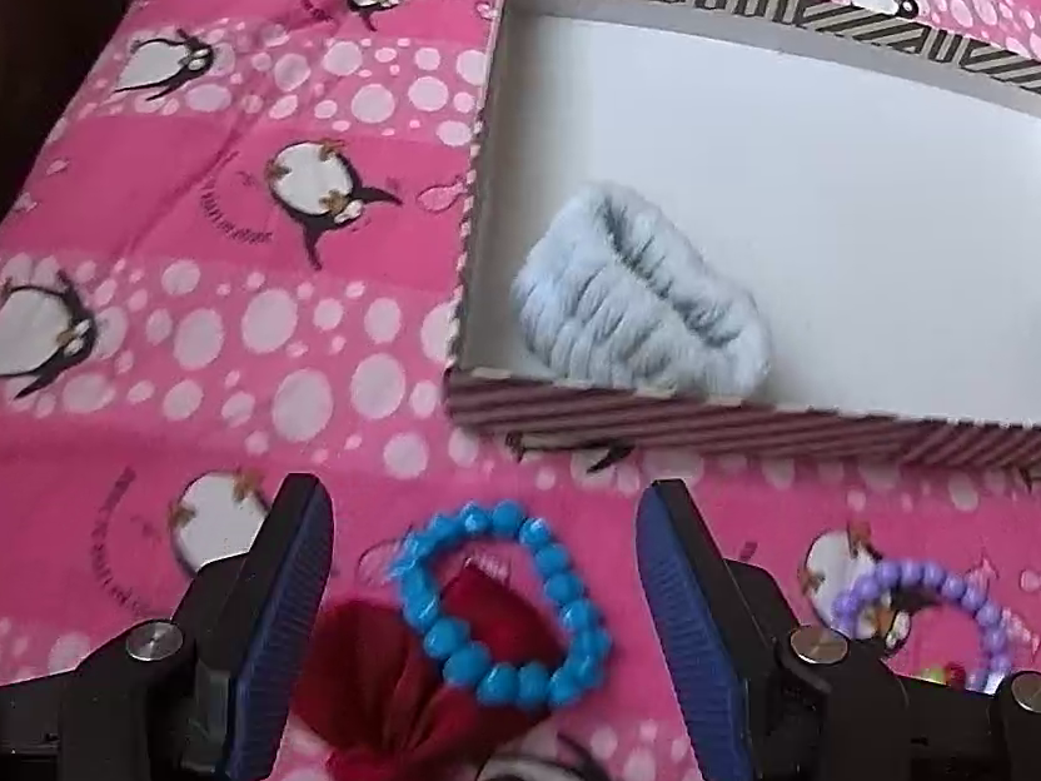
Should a gripper that must stay clear of the fluffy pale-blue scrunchie at pixel <618, 302> avoid moving right from the red bow at pixel <397, 731>, as seen by the camera? yes
If you extend the line from the red bow at pixel <397, 731> through the fluffy pale-blue scrunchie at pixel <618, 302> beyond the fluffy pale-blue scrunchie at pixel <618, 302>, does it keep heading left or right horizontally? right
